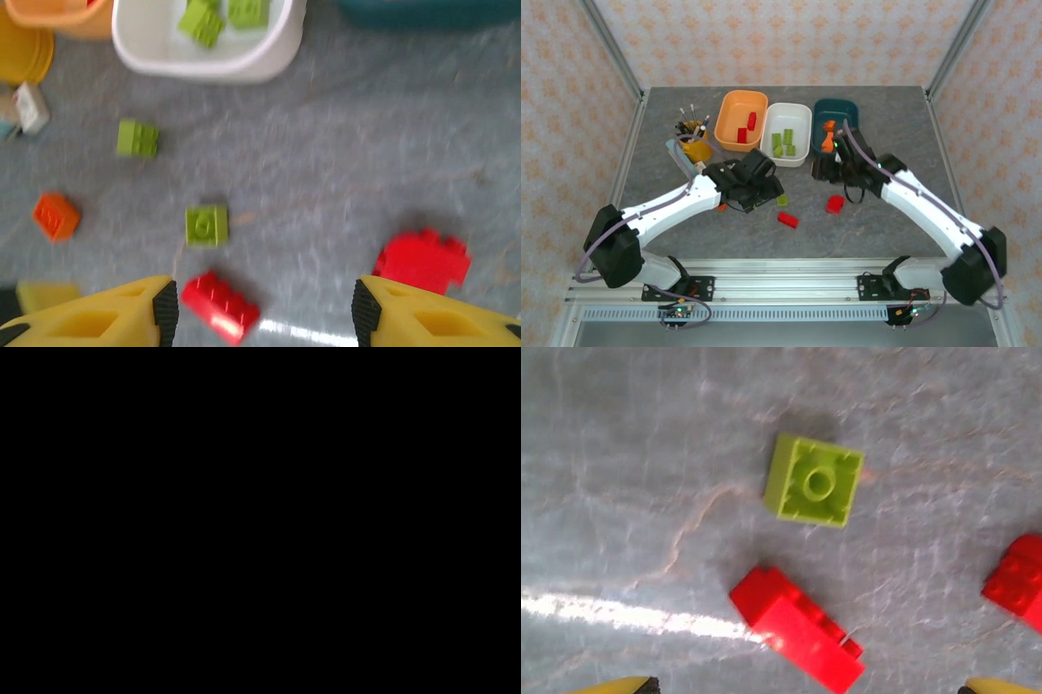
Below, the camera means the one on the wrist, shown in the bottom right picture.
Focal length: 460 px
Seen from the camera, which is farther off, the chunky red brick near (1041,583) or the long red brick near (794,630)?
chunky red brick
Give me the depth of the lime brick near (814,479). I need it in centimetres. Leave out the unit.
19.1
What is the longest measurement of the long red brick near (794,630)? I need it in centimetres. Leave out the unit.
7.0
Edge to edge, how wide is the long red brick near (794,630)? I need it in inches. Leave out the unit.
1.0
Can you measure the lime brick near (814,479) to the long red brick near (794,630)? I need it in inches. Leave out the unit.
2.5
